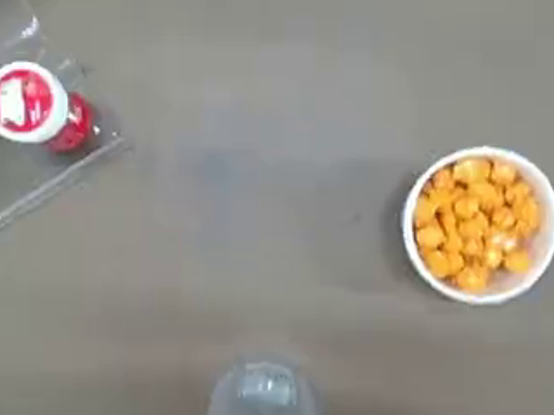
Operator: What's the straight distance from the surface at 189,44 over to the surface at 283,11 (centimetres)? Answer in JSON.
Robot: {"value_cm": 8.4}
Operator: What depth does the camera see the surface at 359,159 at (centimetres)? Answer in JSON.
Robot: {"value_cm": 58.3}
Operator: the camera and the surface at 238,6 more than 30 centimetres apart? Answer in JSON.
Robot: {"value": true}
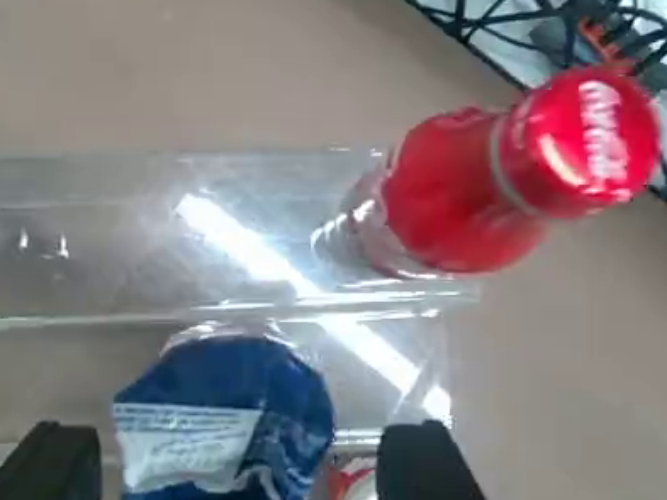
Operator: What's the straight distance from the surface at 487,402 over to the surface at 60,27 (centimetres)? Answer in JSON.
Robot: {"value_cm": 40.0}
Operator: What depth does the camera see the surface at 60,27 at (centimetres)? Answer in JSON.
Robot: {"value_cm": 44.2}
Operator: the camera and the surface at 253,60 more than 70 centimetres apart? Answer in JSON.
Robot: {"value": false}
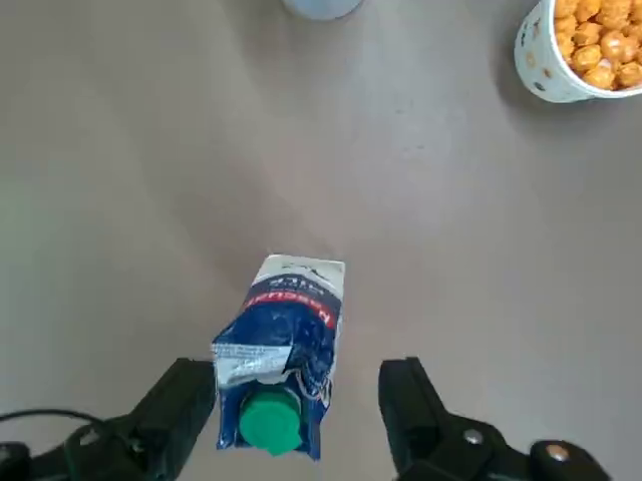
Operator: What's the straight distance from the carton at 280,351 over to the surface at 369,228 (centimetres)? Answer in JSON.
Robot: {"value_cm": 20.8}
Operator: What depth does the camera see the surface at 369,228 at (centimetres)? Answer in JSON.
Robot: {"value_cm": 37.2}
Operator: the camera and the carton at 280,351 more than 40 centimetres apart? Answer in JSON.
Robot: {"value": false}
